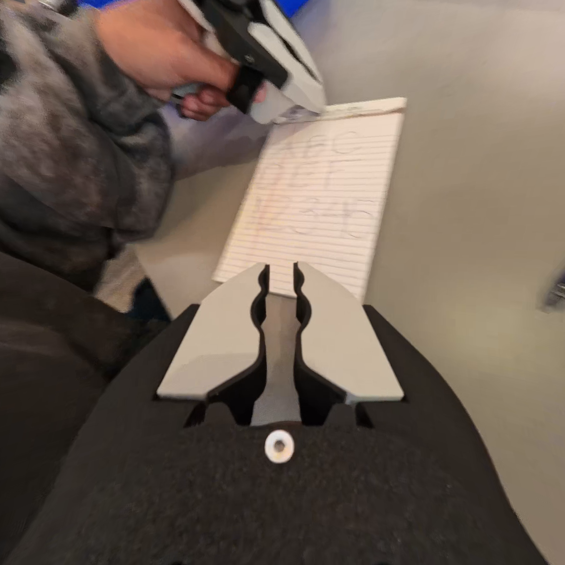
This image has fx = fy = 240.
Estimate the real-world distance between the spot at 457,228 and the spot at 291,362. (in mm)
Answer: roughly 152mm
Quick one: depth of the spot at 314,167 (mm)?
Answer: roughly 228mm
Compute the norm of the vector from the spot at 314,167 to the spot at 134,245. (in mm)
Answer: roughly 218mm
